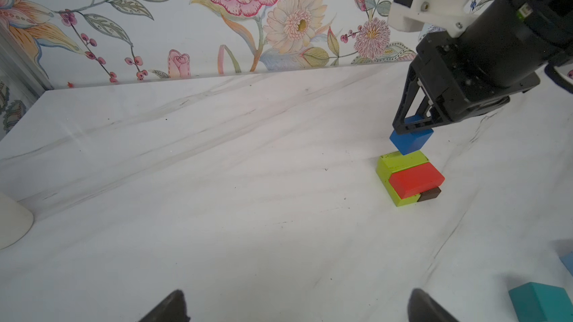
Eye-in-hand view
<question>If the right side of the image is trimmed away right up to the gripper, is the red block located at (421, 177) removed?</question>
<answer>yes</answer>
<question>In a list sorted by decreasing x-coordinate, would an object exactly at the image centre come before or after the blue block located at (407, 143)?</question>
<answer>after</answer>
